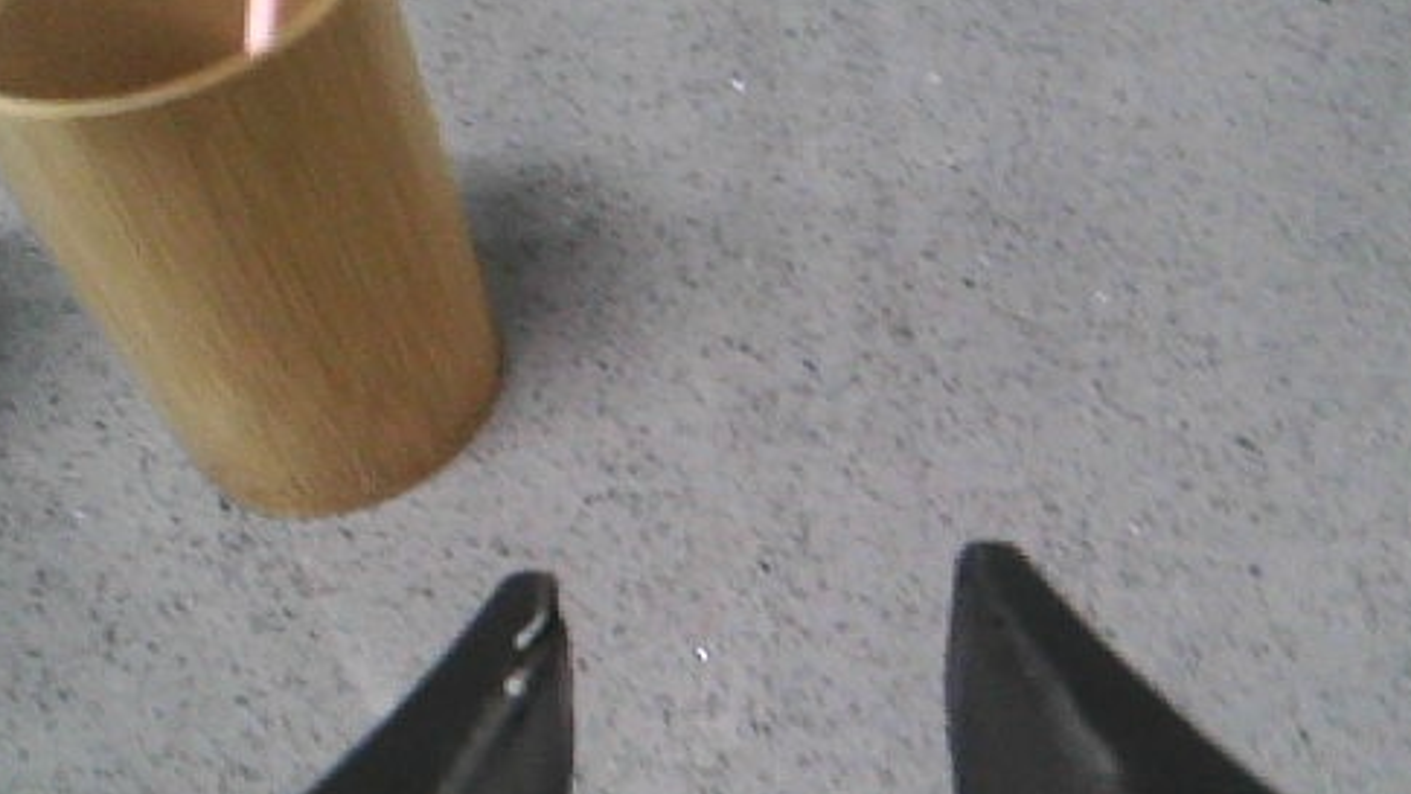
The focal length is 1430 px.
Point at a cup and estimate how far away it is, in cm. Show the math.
Pixel: (254, 219)
Opposite edges: (73, 283), (415, 62)
Size in the image = sqrt((415 - 73)^2 + (283 - 62)^2) = 407 px
True size: about 7.7 cm
Depth = focal length * true size / size in the image = 1430 * 7.7 / 407 = 27.1 cm
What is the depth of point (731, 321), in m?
0.369
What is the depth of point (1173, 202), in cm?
38.8
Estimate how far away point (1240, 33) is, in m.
0.433
